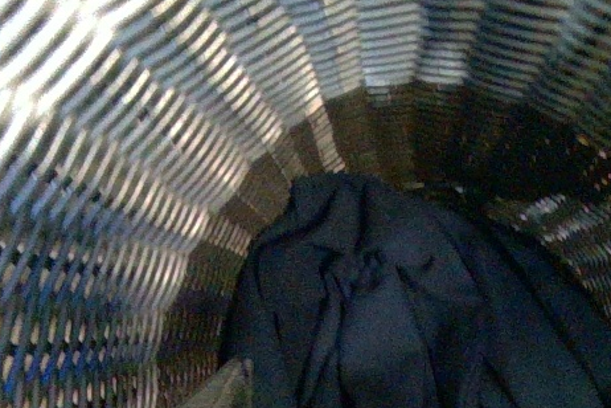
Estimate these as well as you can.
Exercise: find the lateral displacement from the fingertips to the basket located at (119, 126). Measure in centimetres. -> 11.9cm left
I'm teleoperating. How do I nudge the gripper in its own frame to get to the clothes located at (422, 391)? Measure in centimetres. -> 1.4cm right, then 14.9cm down, then 14.3cm forward
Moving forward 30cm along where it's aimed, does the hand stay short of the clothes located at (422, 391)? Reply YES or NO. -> NO
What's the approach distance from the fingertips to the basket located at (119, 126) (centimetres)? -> 14.1cm
